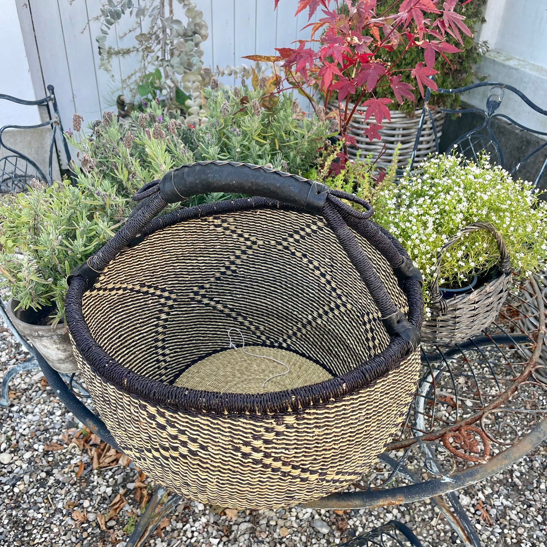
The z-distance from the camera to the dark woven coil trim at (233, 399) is 0.694 m.
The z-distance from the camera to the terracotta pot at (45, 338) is 0.910 m.
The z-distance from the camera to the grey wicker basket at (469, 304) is 0.922 m.
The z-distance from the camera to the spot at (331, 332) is 1.085 m.
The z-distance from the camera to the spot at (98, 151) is 1.106 m.
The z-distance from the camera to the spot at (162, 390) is 0.702 m.
